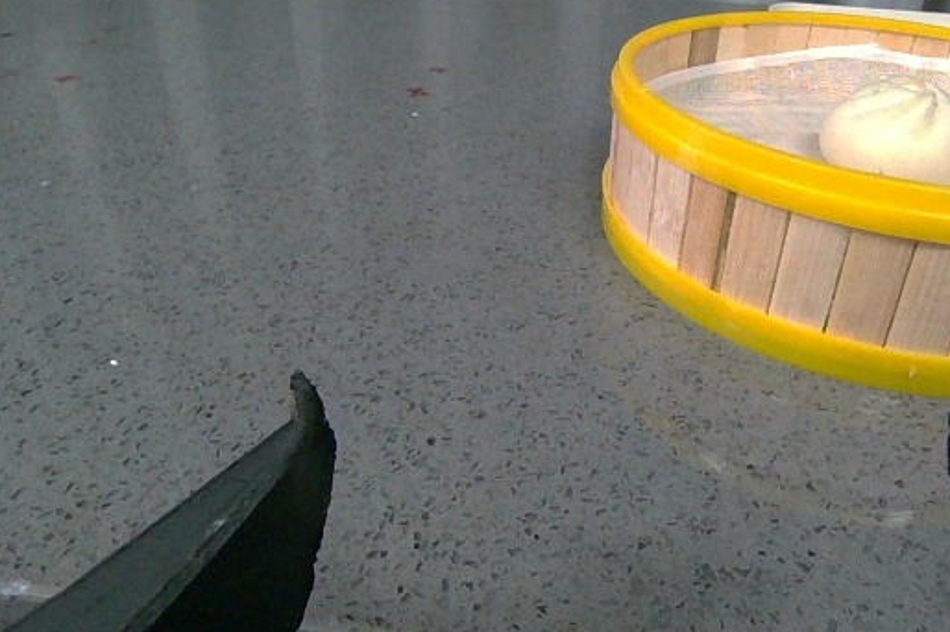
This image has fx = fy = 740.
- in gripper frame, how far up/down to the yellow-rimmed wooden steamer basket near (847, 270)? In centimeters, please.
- Down 3.6 centimeters
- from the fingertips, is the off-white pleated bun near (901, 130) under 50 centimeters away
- Yep
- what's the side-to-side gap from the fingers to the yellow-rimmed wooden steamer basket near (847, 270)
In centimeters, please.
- Right 7.2 centimeters
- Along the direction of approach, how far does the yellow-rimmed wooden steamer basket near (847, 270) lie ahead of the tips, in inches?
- 4.3 inches
